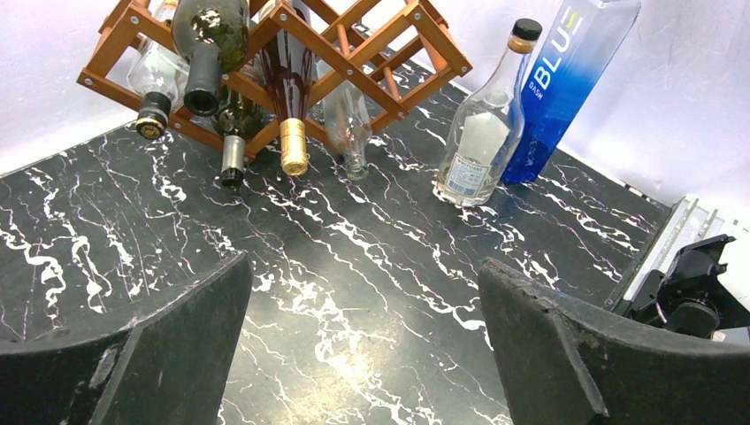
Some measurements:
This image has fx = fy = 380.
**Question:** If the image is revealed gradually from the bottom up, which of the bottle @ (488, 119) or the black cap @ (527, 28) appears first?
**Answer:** The bottle.

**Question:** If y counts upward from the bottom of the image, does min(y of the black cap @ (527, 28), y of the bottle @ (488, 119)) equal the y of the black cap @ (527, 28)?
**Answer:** No.

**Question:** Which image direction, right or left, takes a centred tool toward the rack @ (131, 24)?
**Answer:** Left.

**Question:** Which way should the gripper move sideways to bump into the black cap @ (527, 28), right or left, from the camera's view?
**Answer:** Right.

